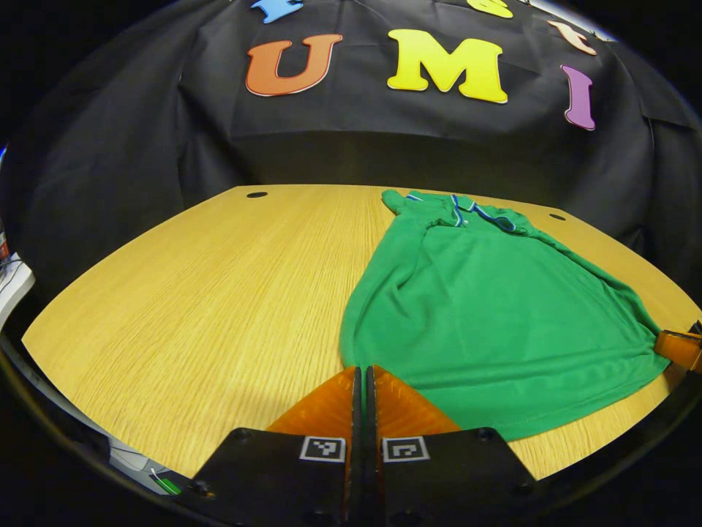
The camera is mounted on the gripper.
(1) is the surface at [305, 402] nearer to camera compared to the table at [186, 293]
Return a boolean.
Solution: True
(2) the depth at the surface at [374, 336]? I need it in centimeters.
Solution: 18
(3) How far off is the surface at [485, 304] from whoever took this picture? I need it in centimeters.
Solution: 20
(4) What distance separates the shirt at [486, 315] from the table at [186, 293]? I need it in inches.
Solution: 12
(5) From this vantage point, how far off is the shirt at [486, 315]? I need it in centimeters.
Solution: 19
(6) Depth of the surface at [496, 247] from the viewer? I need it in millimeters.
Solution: 292
